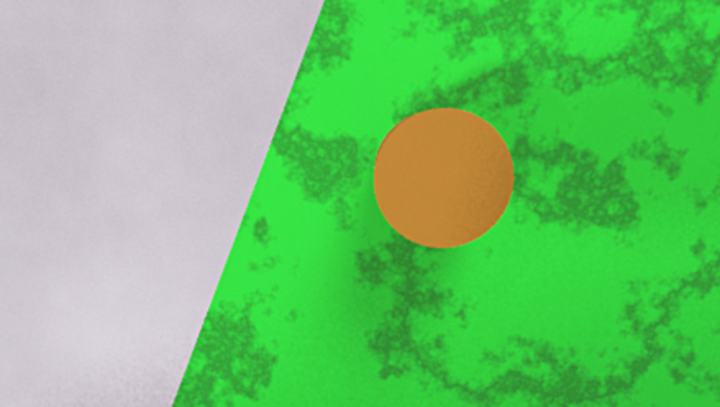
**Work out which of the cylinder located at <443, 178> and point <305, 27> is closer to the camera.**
The cylinder located at <443, 178>.

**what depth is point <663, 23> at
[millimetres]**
223 mm.

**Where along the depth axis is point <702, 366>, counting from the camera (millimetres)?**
237 mm.

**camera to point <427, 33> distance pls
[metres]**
0.226 m.

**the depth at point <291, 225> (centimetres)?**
23.5 cm.

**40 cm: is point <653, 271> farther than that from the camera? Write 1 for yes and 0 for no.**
0

